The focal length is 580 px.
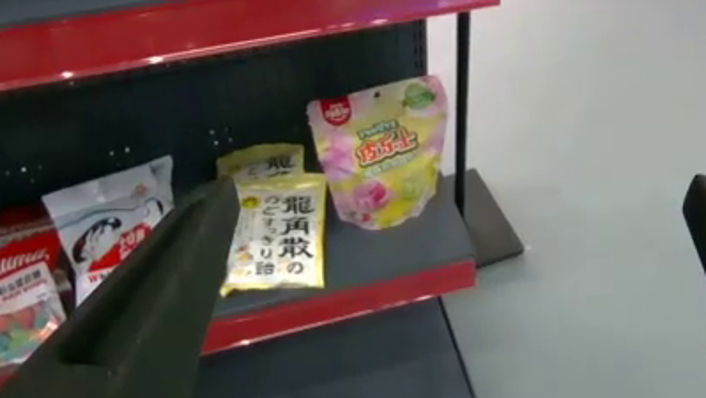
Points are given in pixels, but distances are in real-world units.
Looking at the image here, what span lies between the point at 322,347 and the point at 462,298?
1.116 feet

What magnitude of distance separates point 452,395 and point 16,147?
0.817m

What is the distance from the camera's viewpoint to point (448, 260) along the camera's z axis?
2.551 ft

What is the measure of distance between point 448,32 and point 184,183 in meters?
1.242

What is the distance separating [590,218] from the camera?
1.416m

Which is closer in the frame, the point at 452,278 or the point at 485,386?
the point at 452,278

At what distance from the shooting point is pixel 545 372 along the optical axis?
1.160 m

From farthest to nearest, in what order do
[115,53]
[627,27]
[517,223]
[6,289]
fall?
[627,27], [517,223], [6,289], [115,53]

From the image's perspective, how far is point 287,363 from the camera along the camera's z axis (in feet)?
3.739

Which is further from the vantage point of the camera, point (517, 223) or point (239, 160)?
point (517, 223)

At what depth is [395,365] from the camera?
112.0 centimetres

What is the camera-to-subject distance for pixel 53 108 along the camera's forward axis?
0.842 metres

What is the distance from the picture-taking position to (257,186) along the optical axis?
86.5 centimetres

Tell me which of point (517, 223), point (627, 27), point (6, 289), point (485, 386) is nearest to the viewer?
point (6, 289)

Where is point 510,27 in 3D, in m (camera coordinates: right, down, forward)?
(0.543, -0.583, 1.957)

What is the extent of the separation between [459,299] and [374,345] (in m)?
0.247

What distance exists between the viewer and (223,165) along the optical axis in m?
0.921

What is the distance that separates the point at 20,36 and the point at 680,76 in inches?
72.21

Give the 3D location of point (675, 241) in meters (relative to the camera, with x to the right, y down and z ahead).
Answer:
(0.791, 0.105, 1.347)

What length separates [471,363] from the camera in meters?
1.186

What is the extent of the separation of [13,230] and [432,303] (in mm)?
737

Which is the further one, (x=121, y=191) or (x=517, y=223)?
(x=517, y=223)

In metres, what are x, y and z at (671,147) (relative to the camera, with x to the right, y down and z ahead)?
(0.899, -0.144, 1.555)
